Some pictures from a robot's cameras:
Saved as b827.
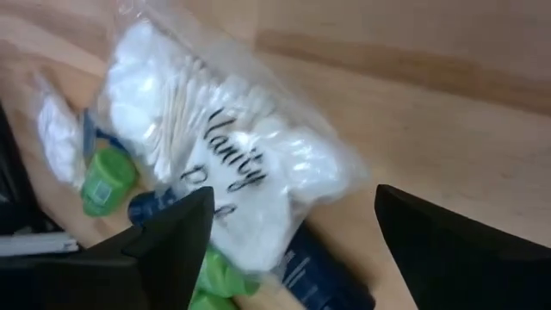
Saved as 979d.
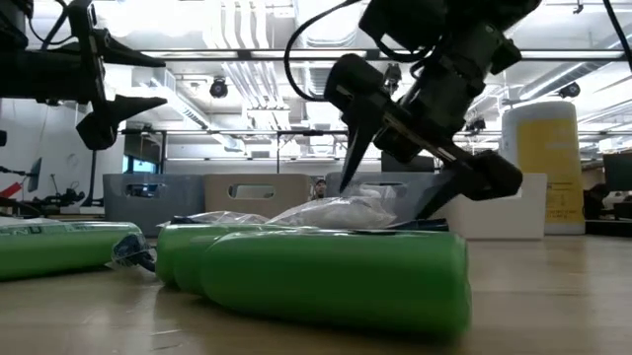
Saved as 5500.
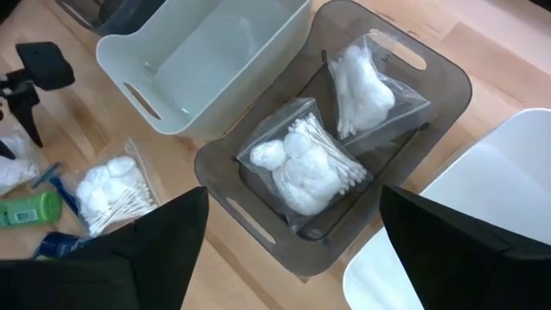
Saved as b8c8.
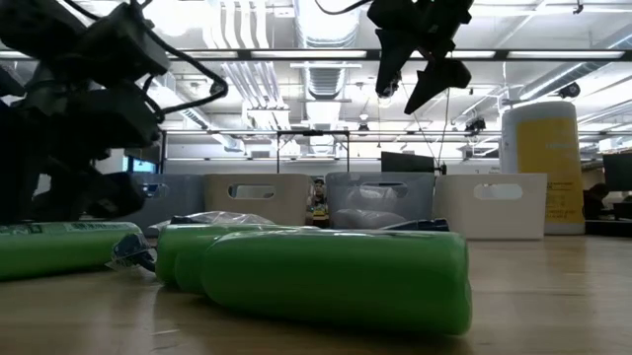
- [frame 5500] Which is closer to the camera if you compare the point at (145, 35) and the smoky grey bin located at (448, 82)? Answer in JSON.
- {"estimate": "smoky grey bin located at (448, 82)"}
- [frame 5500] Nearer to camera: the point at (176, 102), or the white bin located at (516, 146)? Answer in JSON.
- {"estimate": "white bin located at (516, 146)"}
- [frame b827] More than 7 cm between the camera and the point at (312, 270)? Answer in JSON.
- {"estimate": true}
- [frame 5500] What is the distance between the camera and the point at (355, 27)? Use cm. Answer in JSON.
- {"estimate_cm": 24.0}
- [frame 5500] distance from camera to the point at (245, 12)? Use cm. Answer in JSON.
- {"estimate_cm": 33.5}
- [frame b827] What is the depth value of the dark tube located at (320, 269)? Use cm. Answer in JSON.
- {"estimate_cm": 14.0}
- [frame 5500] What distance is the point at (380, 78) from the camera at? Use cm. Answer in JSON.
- {"estimate_cm": 22.5}
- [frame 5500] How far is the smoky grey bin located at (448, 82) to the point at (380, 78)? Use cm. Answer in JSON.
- {"estimate_cm": 4.9}
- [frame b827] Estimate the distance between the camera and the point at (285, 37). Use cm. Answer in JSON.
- {"estimate_cm": 12.6}
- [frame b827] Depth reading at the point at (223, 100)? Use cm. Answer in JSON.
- {"estimate_cm": 13.6}
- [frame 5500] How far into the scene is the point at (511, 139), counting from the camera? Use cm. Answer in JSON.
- {"estimate_cm": 22.5}
